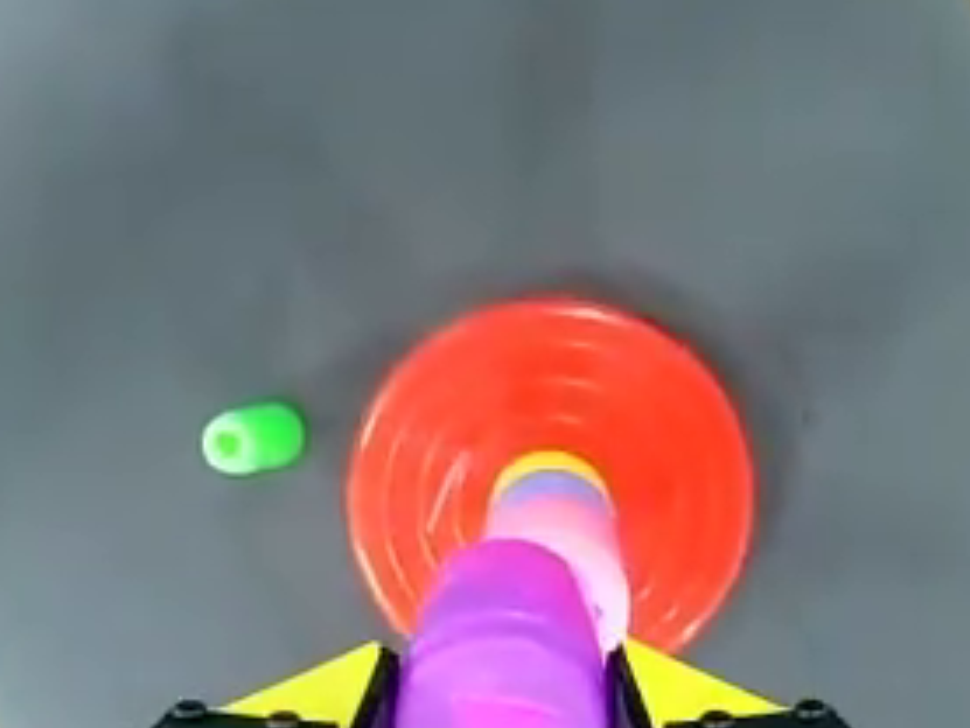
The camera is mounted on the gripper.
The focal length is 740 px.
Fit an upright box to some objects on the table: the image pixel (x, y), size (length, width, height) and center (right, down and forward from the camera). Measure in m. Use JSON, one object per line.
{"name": "green plastic cup", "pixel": [253, 439], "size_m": [0.026, 0.026, 0.052], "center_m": [-0.093, 0.030, 0.300]}

